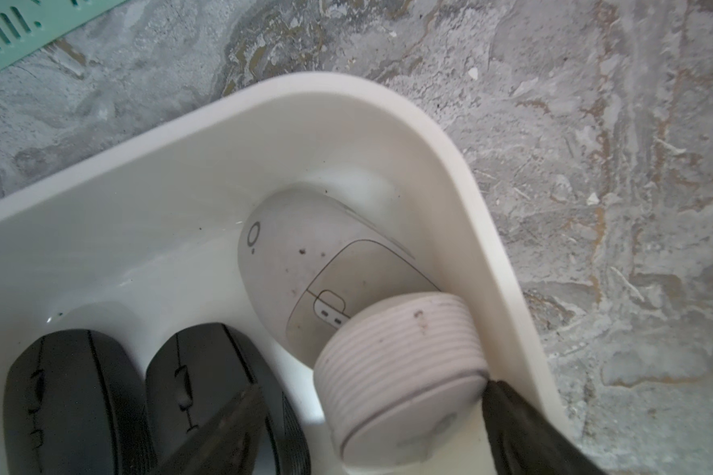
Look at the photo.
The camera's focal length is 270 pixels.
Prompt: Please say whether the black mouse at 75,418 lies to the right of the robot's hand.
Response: No.

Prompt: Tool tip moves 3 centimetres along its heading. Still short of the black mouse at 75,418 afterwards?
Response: No.

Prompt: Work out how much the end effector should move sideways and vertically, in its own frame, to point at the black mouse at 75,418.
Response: Left: 13.5 centimetres, down: 3.5 centimetres.

